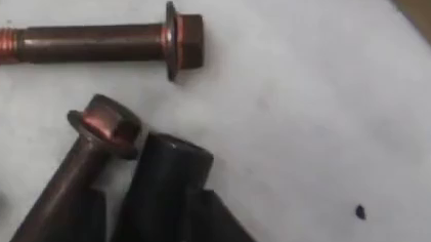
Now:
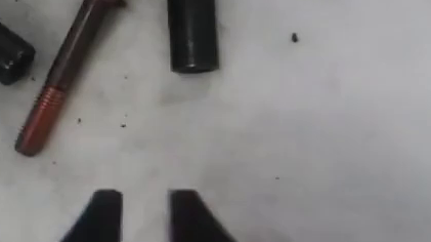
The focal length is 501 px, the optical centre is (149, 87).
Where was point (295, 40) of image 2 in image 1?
[360, 215]
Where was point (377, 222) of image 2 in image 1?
out of view
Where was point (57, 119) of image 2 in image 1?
out of view
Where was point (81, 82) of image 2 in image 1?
out of view
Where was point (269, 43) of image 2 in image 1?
[327, 217]
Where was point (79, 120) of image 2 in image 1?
out of view
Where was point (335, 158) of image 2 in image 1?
out of view
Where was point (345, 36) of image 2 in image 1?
out of view
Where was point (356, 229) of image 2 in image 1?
out of view
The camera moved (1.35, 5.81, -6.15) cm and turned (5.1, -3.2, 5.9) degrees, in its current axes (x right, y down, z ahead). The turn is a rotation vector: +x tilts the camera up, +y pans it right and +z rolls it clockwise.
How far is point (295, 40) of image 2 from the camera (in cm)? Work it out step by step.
Same point in image 1: (360, 215)
Lens distortion: small
Corrected for the turn = (360, 215) rotated by (-5.1, 3.2, -5.9) degrees = (415, 242)
Disparity in y = 242 - 40 = 202 px
Pixels from centre = 242 - 87 = 155 px
Depth = (focal length * move down - pixels from centre * move ahead) / disparity = (501 * 5.81 - 155 * (-6.15)) / 202 = (2910.81 - (-953.25)) / 202 = 3864.06 / 202 = 19.1 cm
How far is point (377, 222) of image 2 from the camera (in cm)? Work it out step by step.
Same point in image 1: out of view, so can't triangulate
Depth by eye ≈ 18.1 cm
